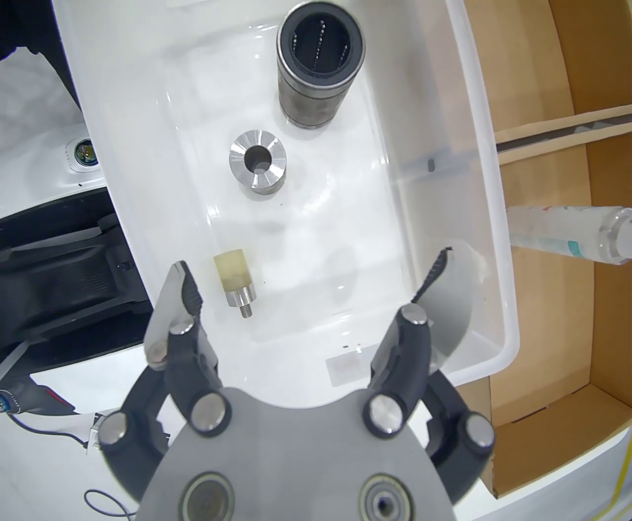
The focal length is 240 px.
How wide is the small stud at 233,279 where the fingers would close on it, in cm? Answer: 2.6 centimetres
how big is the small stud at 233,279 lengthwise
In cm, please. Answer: 6.4 centimetres
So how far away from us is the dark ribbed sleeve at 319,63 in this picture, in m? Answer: 0.164 metres
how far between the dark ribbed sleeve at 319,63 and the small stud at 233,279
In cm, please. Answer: 18.2 centimetres
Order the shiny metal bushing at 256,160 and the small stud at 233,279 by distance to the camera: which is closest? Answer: the shiny metal bushing
